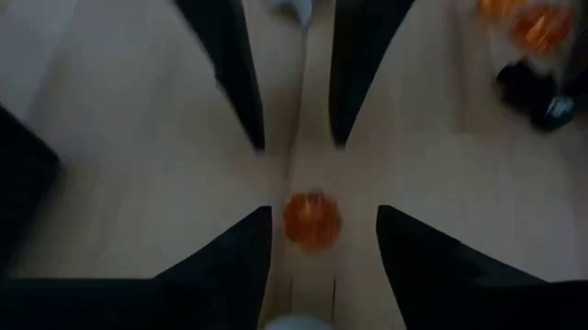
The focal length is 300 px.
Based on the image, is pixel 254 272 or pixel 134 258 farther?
pixel 134 258

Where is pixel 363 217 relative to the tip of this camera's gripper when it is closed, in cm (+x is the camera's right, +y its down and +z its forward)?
(1.6, 0.3, 1.2)

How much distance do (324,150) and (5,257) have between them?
0.135 metres

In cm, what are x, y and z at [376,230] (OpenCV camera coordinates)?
(2.9, 2.4, 10.9)

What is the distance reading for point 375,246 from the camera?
0.117m

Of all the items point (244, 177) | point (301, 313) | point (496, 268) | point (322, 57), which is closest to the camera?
point (496, 268)

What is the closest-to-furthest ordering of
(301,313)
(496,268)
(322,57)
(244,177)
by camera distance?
(496,268) → (301,313) → (244,177) → (322,57)

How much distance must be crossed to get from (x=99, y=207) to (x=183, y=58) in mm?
83

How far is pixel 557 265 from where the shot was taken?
11.1 cm

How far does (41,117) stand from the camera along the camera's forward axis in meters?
0.146

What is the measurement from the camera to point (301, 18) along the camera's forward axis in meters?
0.159

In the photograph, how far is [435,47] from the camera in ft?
0.493

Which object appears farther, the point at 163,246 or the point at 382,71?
the point at 382,71

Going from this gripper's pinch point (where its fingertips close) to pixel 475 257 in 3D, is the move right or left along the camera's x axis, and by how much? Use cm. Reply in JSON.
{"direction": "right", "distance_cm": 3.0}

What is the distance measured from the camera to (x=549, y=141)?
0.129 m

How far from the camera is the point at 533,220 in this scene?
0.118 metres

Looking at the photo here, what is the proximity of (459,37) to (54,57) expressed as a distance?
0.215m

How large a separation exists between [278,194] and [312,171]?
0.69 inches

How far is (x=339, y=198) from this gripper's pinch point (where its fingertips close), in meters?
0.017

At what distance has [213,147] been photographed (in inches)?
5.35

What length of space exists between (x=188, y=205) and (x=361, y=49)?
9.1 centimetres

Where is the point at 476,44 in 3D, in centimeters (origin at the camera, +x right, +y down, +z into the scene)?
(9.0, -6.1, 15.0)

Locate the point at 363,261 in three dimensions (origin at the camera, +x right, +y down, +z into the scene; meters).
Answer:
(0.025, 0.037, 0.115)

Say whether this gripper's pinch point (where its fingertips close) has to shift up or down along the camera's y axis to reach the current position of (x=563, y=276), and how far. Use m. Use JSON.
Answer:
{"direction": "down", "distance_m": 0.023}

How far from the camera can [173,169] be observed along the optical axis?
133 mm

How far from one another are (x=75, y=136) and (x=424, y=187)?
0.161 meters

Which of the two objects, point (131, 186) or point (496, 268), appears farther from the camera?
point (131, 186)
